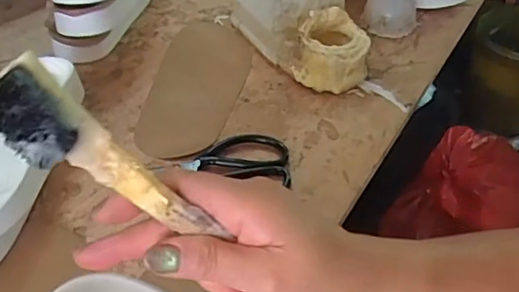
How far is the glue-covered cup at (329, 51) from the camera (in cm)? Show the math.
Endpoints: (333, 7), (333, 94)
Actual span: about 10.1 cm
Span in pixels = 94 - 7 = 87 px
Focal length: about 540 px
Distance = focal length * actual span / span in pixels = 540 * 10.1 / 87 = 62.7 cm
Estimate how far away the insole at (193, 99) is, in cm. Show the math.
Endpoints: (221, 24), (162, 160)
Actual span: about 17.4 cm
Span in pixels = sqrt((221 - 162)^2 + (160 - 24)^2) = 148 px
Distance = focal length * actual span / span in pixels = 540 * 17.4 / 148 = 63.5 cm
